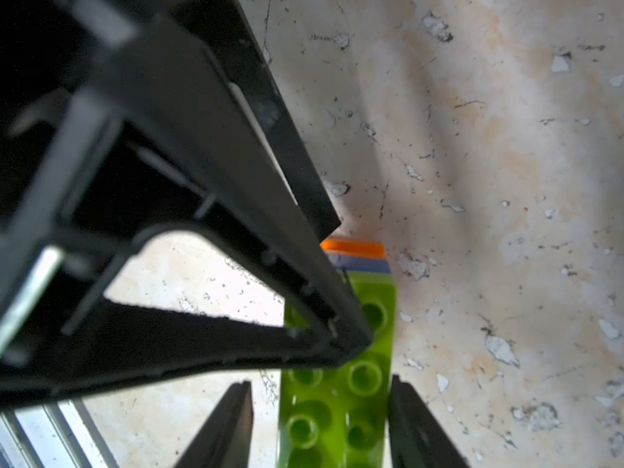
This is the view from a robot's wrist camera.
Query: Move the jaws to point at the green brick at (333, 427): how far each way (inches)?
Result: right: 0.3 inches / down: 0.0 inches
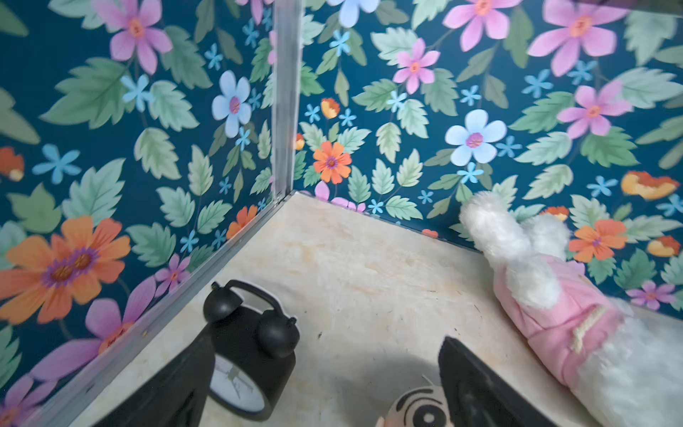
Query: Move the jaws to point at the black alarm clock at (248, 355): how far each way (inches)?
Result: left: 2.4 inches / down: 3.2 inches
